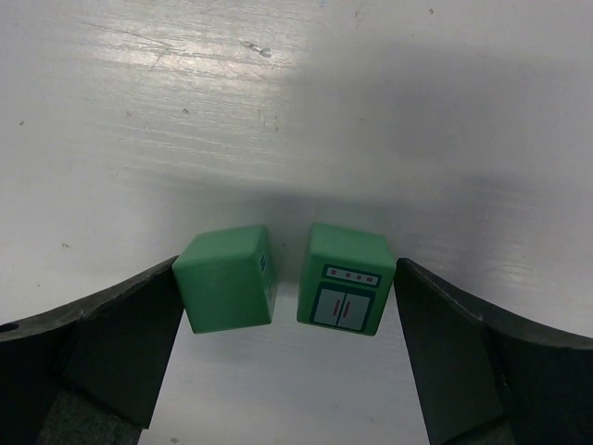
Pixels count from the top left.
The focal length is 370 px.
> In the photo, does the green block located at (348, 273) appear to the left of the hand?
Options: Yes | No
No
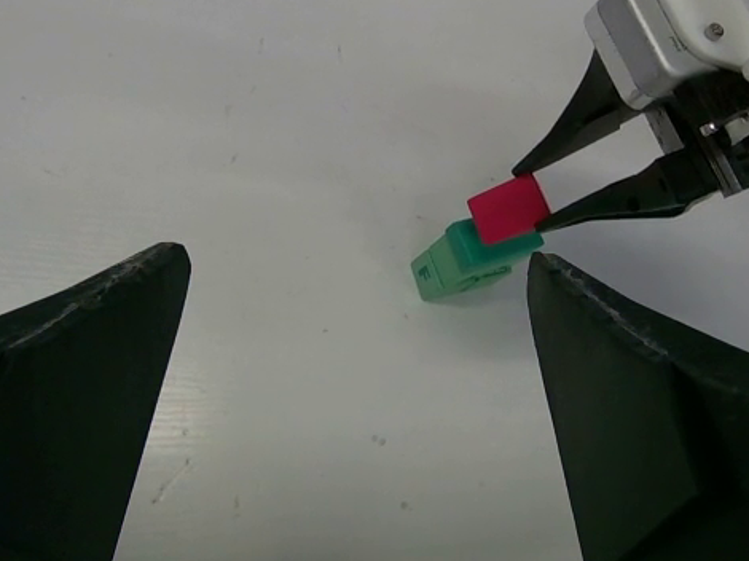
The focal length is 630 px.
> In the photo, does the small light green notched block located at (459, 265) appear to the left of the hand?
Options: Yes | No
No
